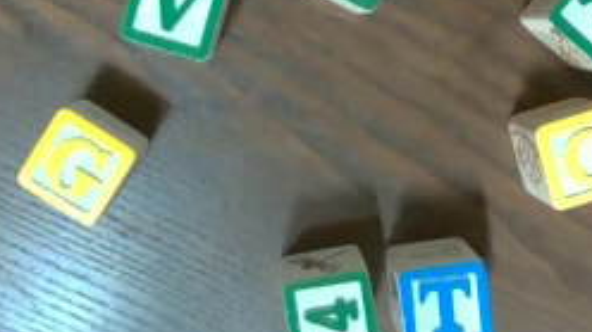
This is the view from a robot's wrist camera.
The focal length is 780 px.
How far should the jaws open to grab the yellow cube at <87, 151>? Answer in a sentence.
Width-wise, the yellow cube at <87, 151> comes in at 1.2 inches.

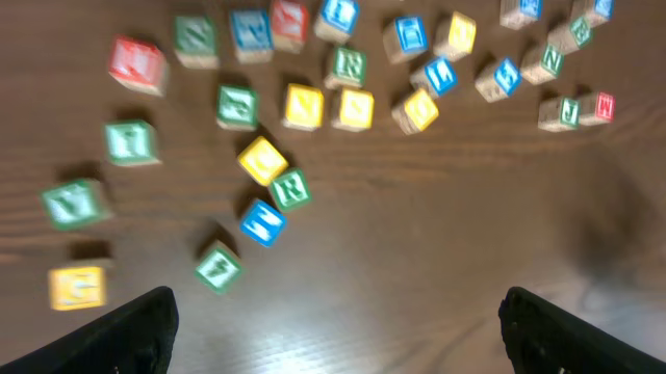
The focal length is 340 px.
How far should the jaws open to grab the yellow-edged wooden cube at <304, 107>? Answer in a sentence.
Width-wise, the yellow-edged wooden cube at <304, 107> comes in at 1.3 inches.

